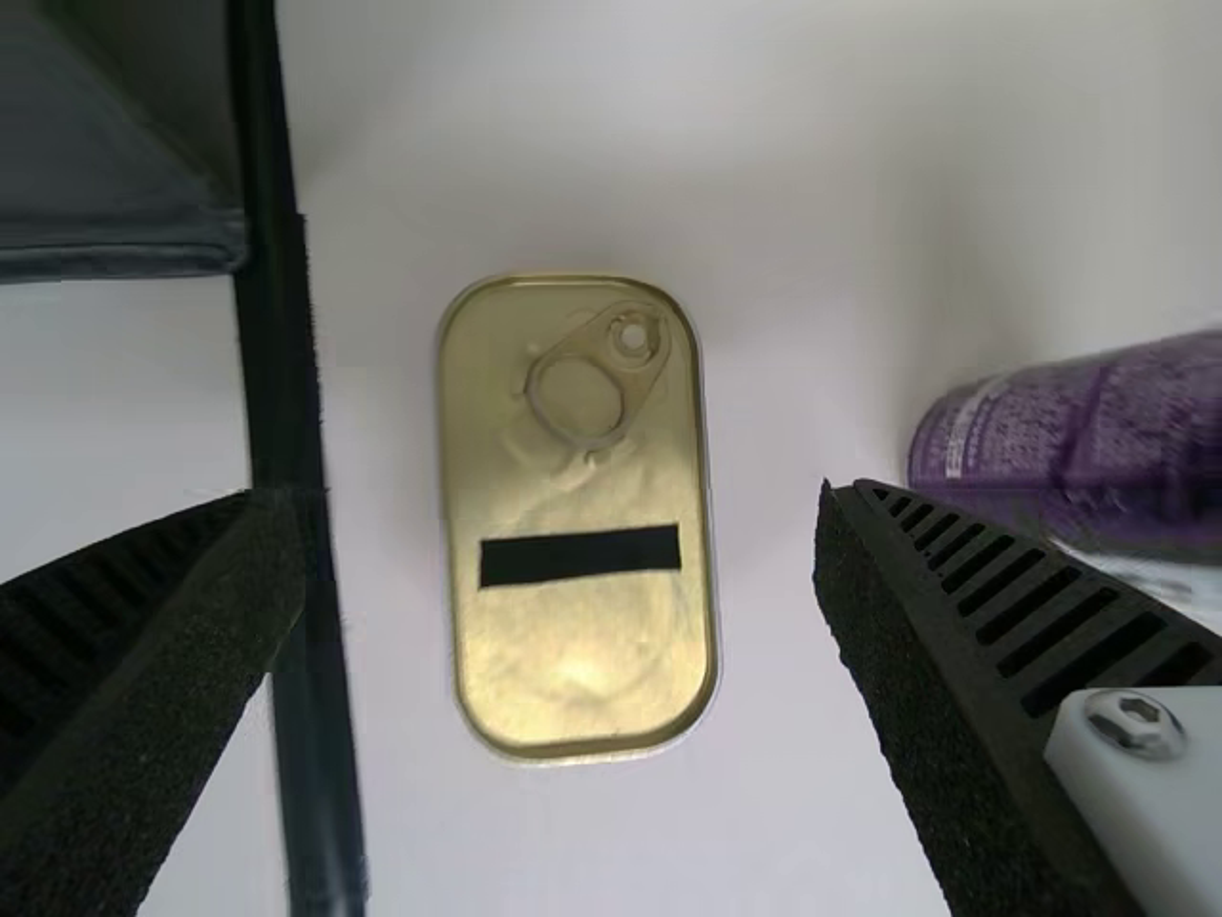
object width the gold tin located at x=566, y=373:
7.0 cm
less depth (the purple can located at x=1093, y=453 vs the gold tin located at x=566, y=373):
The purple can
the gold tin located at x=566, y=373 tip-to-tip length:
12.8 cm
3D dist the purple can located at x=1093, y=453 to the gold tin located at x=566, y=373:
12.3 cm
